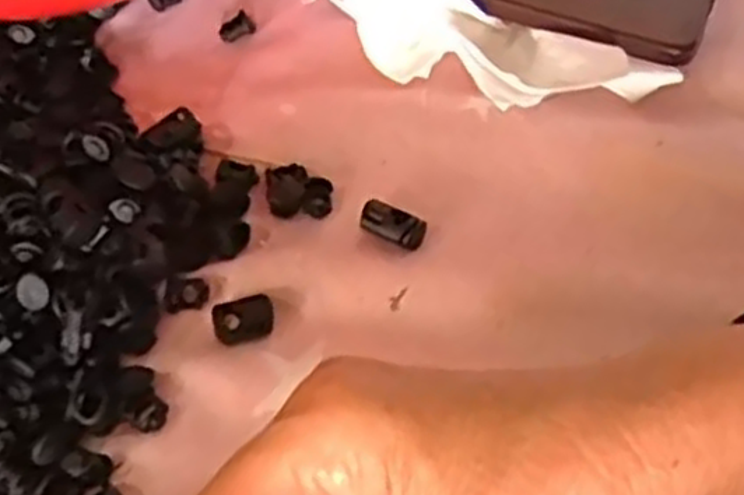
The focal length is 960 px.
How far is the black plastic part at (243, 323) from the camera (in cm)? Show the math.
Endpoints: (213, 328), (274, 312)
Physical size ≈ 2.1 cm
Apparent size = sqrt((274 - 213)^2 + (328 - 312)^2) = 63 px
Depth = focal length * physical size / apparent size = 960 * 2.1 / 63 = 32.0 cm
